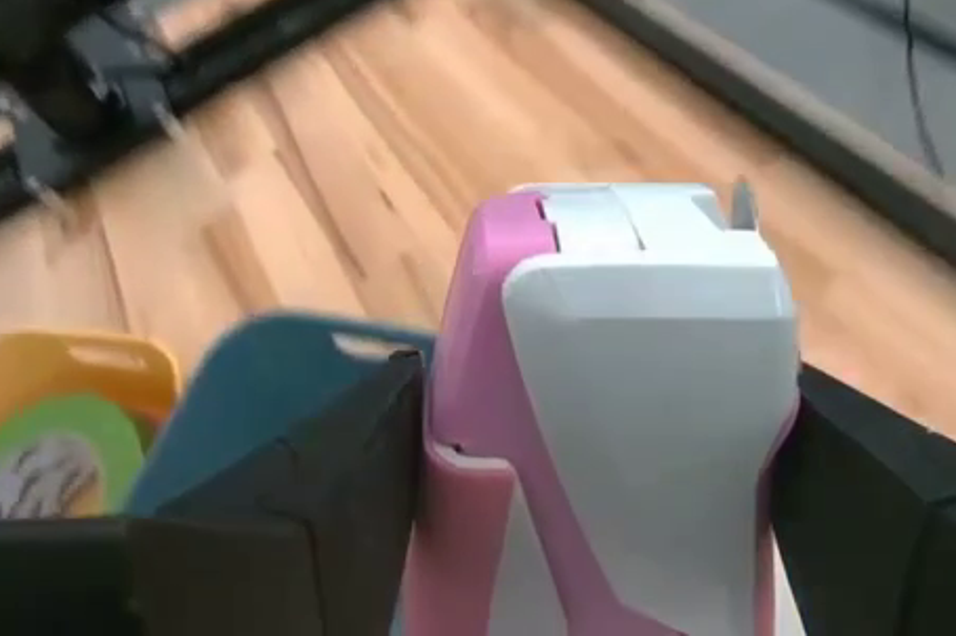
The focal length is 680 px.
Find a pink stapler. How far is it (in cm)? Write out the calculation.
Location: (614, 391)
Edges: (427, 410), (793, 410)
Size in pixels = 793 - 427 = 366 px
Physical size ≈ 4.5 cm
Distance = focal length × physical size / size in pixels = 680 × 4.5 / 366 = 8.4 cm
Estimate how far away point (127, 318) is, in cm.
44.1
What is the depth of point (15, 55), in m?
0.459
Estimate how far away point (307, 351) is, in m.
0.319
